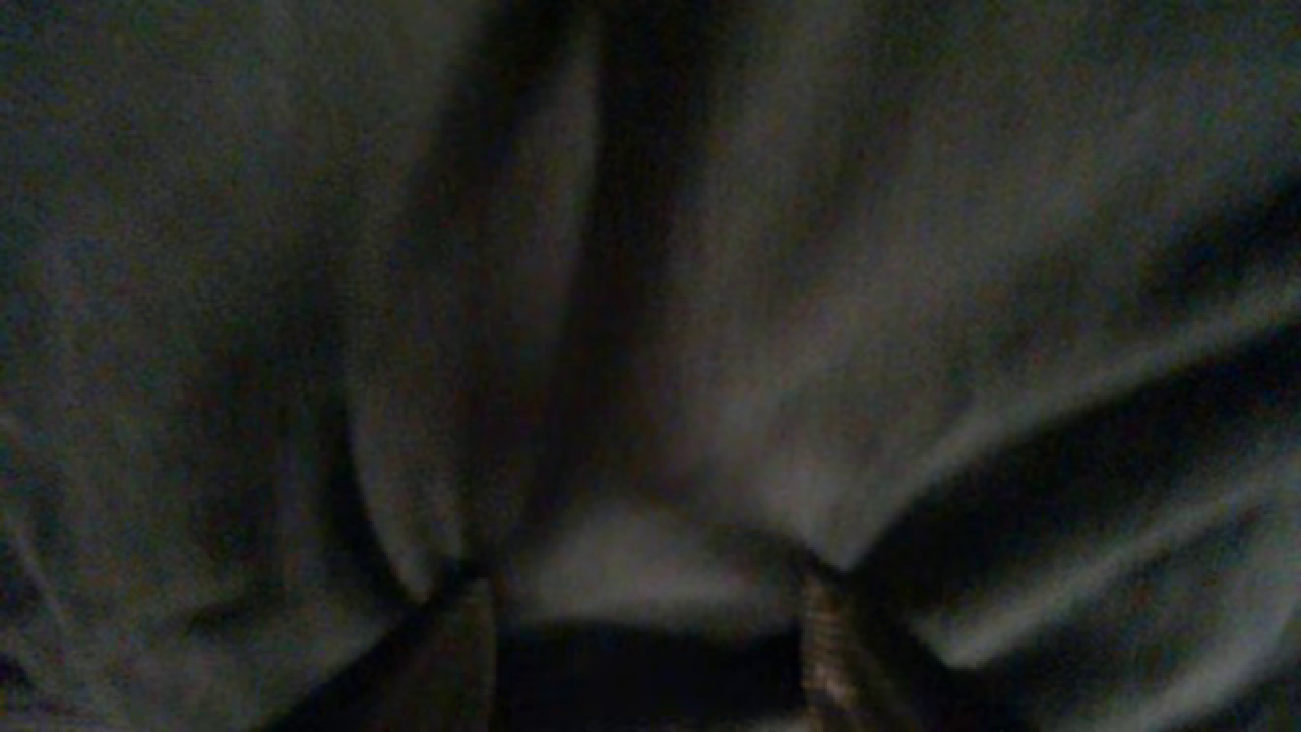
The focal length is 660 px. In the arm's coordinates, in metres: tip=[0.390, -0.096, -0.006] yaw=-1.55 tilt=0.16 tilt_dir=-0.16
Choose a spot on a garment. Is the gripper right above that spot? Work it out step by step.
Garment: pixel (635, 303)
Going straight down, the gripper lands at: (645, 578)
Gap right in the image ≈ -0.002 m
Gap up in the image ≈ 0.043 m
Image right, in the arm's axes = (cos(yaw), sin(yaw)) = (cos(-1.55), sin(-1.55)) = (0.021, -1.000)
Image up, in the arm's axes = (-sin(yaw), cos(yaw)) = (1.000, 0.021)
Move = gap right × image right + gap up × image up = -0.002 × (0.021, -1.000) + 0.043 × (1.000, 0.021) = (0.043, 0.003) m
New position = tip + move = (0.390, -0.096) + (0.043, 0.003) = (0.433, -0.093) m
Length of the move = √(0.043² + 0.003²) = 0.043 m
Lined up (within 0.02 m)? 0.043 ≥ 0.02, so no
